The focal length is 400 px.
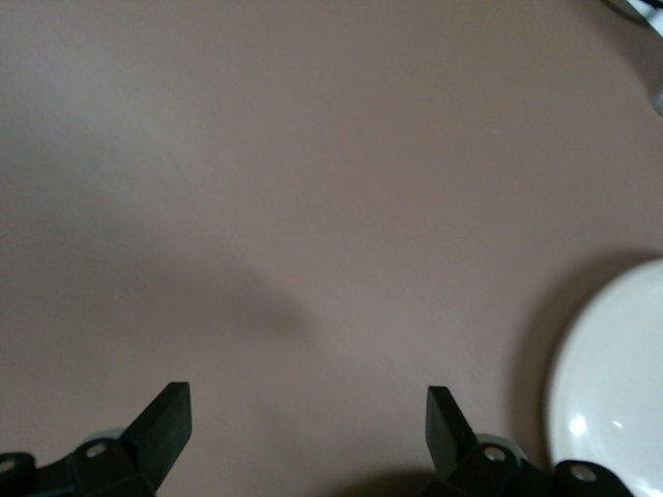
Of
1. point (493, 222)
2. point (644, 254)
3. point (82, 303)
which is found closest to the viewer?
point (82, 303)

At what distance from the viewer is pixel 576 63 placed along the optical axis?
0.918ft

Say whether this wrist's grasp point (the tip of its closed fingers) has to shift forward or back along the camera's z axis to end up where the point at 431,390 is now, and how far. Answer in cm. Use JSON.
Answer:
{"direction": "back", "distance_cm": 1.9}

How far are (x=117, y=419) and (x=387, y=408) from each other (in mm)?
150

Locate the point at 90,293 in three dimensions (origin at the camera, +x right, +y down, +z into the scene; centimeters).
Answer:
(-13.0, 2.2, 21.2)

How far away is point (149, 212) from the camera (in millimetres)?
220

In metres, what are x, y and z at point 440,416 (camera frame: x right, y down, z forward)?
(0.034, 0.053, 0.129)

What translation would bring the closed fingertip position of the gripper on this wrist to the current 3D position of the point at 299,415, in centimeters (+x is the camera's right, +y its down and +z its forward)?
(-1.0, 3.1, 6.6)

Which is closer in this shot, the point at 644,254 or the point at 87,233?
the point at 87,233

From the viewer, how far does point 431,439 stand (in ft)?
0.466

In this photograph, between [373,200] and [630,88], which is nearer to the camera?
[373,200]

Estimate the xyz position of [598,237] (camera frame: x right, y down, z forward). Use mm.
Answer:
(182, -11, 275)

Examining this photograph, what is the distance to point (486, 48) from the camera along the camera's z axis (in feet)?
0.875

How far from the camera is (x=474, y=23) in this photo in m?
0.266

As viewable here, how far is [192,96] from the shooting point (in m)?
0.228

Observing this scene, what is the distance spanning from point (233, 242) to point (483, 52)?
20.6cm

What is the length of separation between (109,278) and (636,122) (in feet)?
1.190

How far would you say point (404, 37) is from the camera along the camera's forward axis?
25.6 centimetres

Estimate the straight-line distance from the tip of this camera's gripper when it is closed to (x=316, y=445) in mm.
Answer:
83

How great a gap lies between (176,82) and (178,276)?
0.362 ft

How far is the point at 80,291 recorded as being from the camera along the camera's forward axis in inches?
8.32

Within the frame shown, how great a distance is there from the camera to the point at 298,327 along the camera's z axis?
232mm

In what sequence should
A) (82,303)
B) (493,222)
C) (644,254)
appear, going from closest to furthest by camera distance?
(82,303)
(493,222)
(644,254)

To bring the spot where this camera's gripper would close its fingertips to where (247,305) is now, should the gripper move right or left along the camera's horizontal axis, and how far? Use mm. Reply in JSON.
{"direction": "left", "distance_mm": 39}

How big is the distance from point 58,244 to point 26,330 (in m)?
0.047

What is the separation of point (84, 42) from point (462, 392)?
0.299 m
